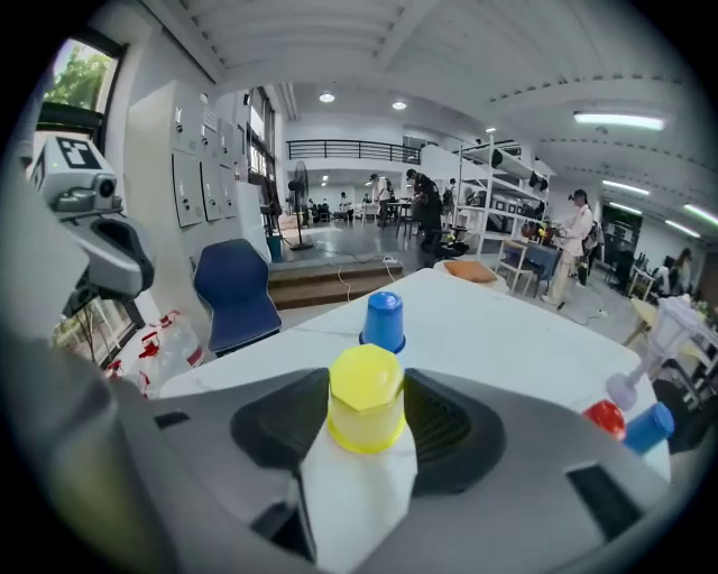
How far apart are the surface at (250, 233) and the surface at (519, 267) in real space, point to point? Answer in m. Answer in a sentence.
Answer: The direct distance between the surface at (250, 233) and the surface at (519, 267) works out to 3.03 m.
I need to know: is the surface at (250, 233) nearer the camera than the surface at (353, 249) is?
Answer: yes
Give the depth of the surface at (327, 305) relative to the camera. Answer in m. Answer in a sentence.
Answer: The z-distance from the camera to the surface at (327, 305) is 1.74 m.
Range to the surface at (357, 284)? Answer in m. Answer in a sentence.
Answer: From the lens, the surface at (357, 284) is about 1.92 m away.
